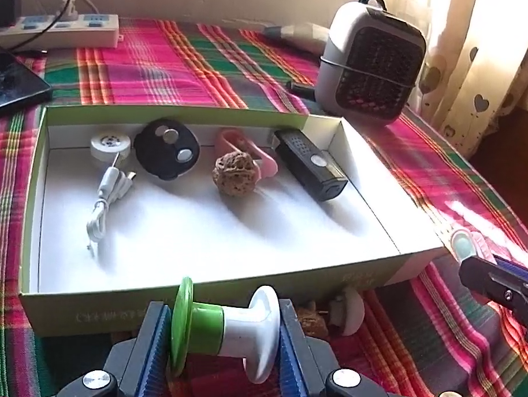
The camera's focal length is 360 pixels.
true distance the black round fob at x=166, y=149 to the green-edged white box at x=368, y=237 (cm) = 15.6
the walnut at x=234, y=172 width (real) (cm) = 2.9
the black round fob width estimate (cm) = 4.0
